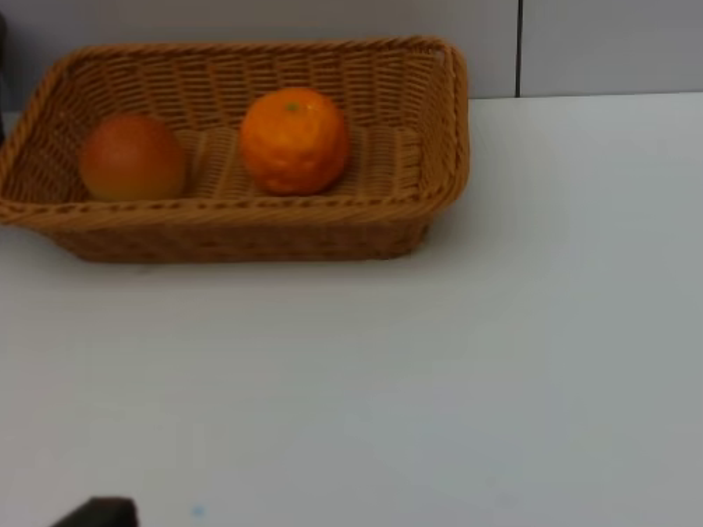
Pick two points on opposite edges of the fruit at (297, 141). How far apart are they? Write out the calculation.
Real size ≈ 7.0 cm
Edges: (241, 141), (348, 141)
Size in pixels = 348 − 241 = 107 px
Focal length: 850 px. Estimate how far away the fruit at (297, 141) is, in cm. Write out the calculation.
Depth = focal length × real size / size in pixels = 850 × 7.0 / 107 = 55.6 cm
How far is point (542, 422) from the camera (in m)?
0.457
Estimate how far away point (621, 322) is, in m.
0.505
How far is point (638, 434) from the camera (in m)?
0.450
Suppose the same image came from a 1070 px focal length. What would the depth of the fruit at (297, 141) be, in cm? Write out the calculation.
Depth = focal length × real size / size in pixels = 1070 × 7.0 / 107 = 70.0 cm
